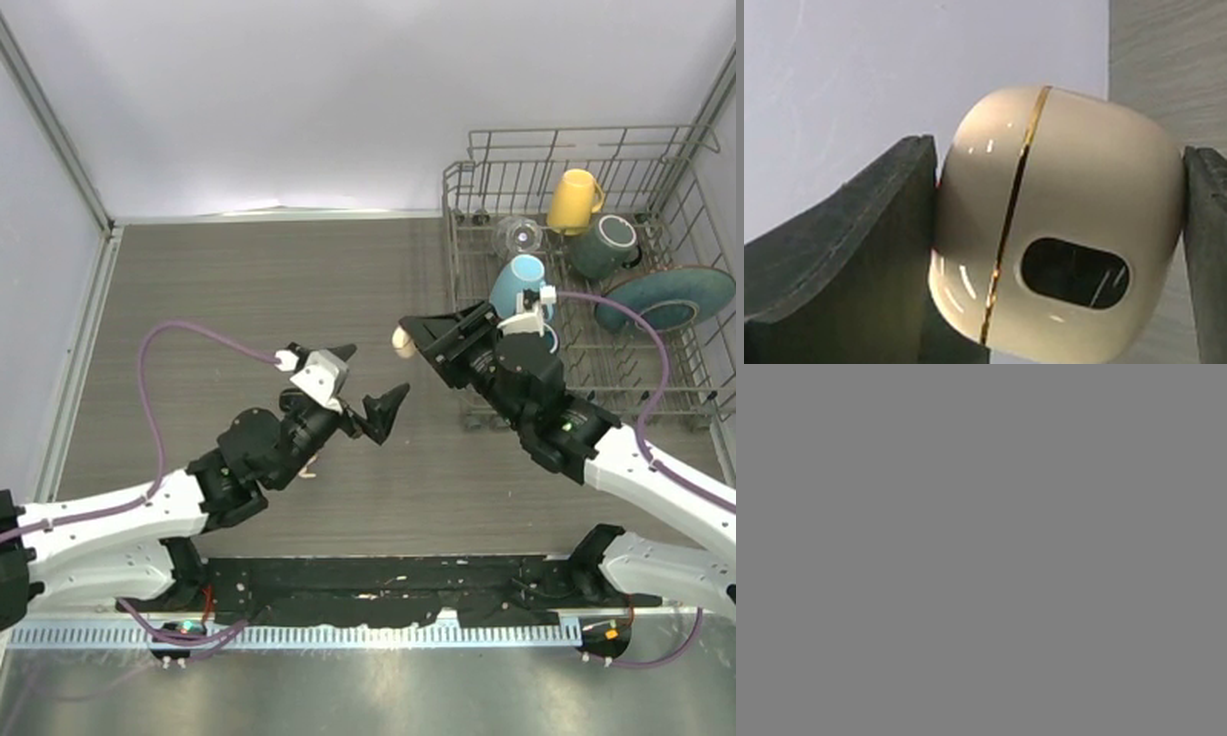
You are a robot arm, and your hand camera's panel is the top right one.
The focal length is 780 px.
Prompt: Tell me if the cream-white charging case located at (1053, 243) is wider than 3 centimeters. True or false?
Response: true

Prompt: Compute the depth of the cream-white charging case located at (1053, 243) in camera coordinates. (in cm) Roughly is fine. Answer in a sentence.
Response: I'd say 13 centimeters.

